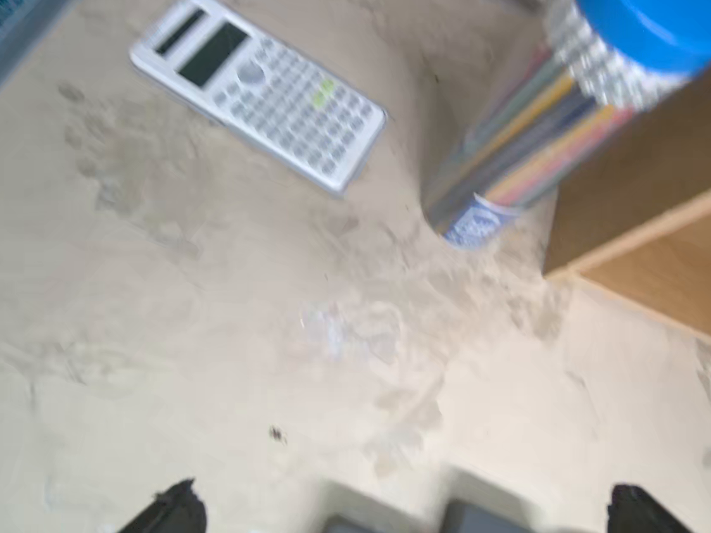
depth of the surface at <584, 17>
Report lengths in centimetres.
=> 14.9
In this picture, how far from the camera is the surface at <88, 57> in centimetres?
=> 32.6
how much further back is the surface at <349, 42> compared to the surface at <161, 188>
Report lengths in centimetres.
=> 6.4
is the surface at <669, 207> closer than 11 cm to the camera
=> No
What's the camera depth reading for the surface at <669, 411> in centimetres?
=> 31.0
